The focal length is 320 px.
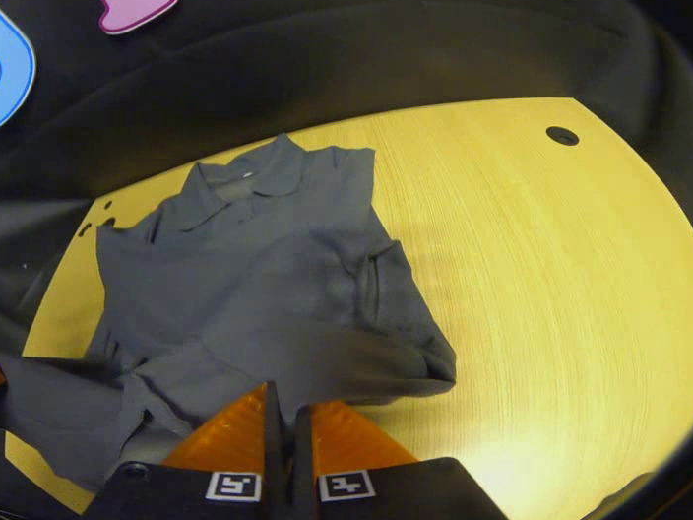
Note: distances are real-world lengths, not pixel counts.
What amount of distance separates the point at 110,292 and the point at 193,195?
22.0 cm

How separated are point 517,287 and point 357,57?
0.385 metres

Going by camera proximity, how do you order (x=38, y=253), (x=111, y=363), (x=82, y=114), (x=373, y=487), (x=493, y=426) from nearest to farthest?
1. (x=373, y=487)
2. (x=493, y=426)
3. (x=111, y=363)
4. (x=82, y=114)
5. (x=38, y=253)

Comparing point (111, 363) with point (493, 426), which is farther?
point (111, 363)

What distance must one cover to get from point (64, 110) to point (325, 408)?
1.925ft

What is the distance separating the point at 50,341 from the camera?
0.341m

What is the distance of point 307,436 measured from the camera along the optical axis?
96 millimetres

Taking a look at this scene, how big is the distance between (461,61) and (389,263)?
0.387m

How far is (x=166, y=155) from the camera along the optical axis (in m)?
0.499

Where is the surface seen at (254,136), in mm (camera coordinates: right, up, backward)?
(-154, 249, -501)

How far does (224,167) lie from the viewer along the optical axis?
18.85 inches

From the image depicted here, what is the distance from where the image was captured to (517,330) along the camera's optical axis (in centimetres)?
24.7

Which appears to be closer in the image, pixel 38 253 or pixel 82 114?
pixel 82 114

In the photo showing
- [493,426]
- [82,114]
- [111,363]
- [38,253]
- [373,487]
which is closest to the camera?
[373,487]

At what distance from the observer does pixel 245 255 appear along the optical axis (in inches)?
13.50

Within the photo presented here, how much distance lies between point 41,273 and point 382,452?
1.018m

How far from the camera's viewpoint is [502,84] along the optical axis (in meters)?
0.421

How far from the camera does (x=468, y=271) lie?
0.296 metres

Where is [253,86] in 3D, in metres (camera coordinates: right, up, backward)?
(-0.123, 0.291, -0.385)

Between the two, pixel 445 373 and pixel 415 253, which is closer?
pixel 445 373

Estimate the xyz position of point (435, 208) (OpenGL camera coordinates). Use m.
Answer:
(0.105, 0.066, -0.354)

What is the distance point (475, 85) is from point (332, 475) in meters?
0.582

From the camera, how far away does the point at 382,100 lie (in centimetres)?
45.8
